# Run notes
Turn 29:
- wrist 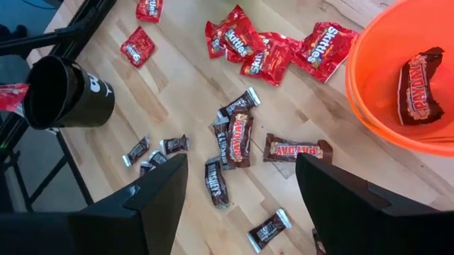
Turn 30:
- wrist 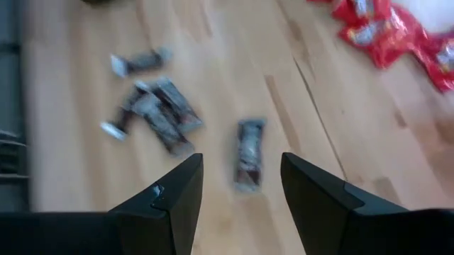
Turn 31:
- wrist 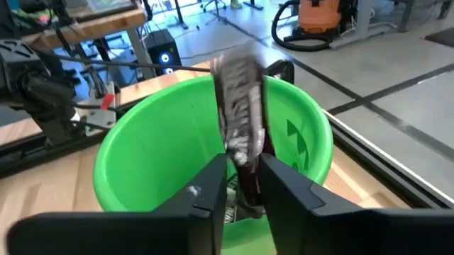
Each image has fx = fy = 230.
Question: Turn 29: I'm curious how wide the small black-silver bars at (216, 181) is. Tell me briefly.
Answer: Around 1.2 inches across.

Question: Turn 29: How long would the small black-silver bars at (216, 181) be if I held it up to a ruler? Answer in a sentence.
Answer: I'd guess 3.2 inches.

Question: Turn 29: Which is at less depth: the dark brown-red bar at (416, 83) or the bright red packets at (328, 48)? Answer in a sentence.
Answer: The dark brown-red bar is the nearer one.

